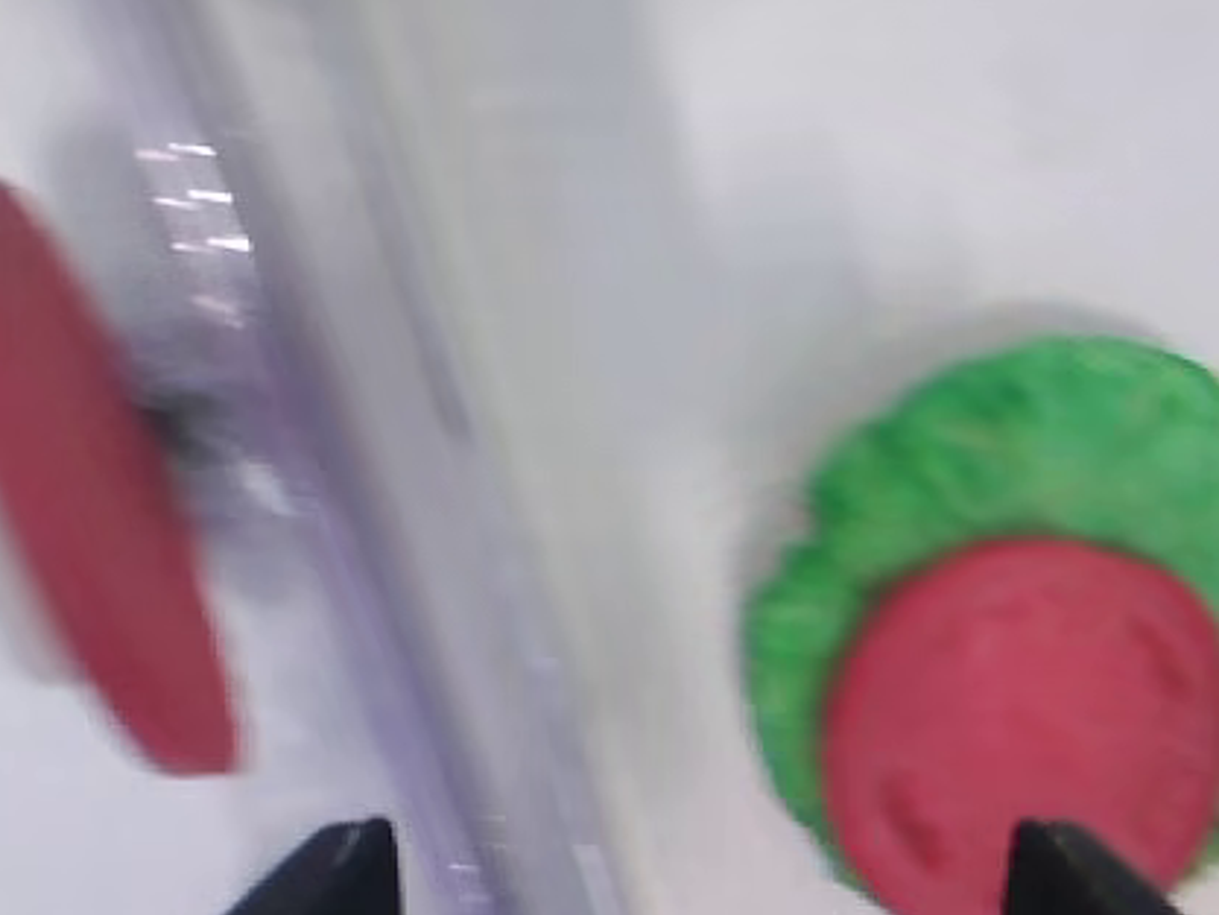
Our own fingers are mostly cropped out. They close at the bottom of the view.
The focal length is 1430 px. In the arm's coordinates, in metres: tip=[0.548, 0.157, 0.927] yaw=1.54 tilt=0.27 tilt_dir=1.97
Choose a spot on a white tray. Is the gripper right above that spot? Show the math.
White tray: at (755, 159)
Going straight down, the gripper lands at: (496, 507)
Gap right in the picture ≈ 0.046 m
Gap up in the picture ≈ 0.059 m
Picture right, in the arm's axes = (cos(yaw), sin(yaw)) = (cos(1.54), sin(1.54)) = (0.031, 1.000)
Picture up, in the arm's axes = (-sin(yaw), cos(yaw)) = (-1.000, 0.031)
Move = gap right × picture right + gap up × picture up = 0.046 × (0.031, 1.000) + 0.059 × (-1.000, 0.031) = (-0.058, 0.048) m
New position = tip + move = (0.548, 0.157) + (-0.058, 0.048) = (0.490, 0.205) m
Length of the move = √((-0.058)² + 0.048²) = 0.075 m
Lined up (within 0.02 m)? 0.075 ≥ 0.02, so no
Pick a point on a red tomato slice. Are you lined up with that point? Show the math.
Red tomato slice: at (1039, 676)
Going straight down, the gripper lands at: (496, 507)
Gap right in the picture ≈ 0.095 m
Gap up in the picture ≈ -0.033 m
Picture right, in the arm's axes = (cos(yaw), sin(yaw)) = (cos(1.54), sin(1.54)) = (0.031, 1.000)
Picture up, in the arm's axes = (-sin(yaw), cos(yaw)) = (-1.000, 0.031)
Move = gap right × picture right + gap up × picture up = 0.095 × (0.031, 1.000) + (-0.033) × (-1.000, 0.031) = (0.036, 0.094) m
New position = tip + move = (0.548, 0.157) + (0.036, 0.094) = (0.584, 0.251) m
Length of the move = √(0.036² + 0.094²) = 0.101 m
Lined up (within 0.02 m)? 0.101 ≥ 0.02, so no
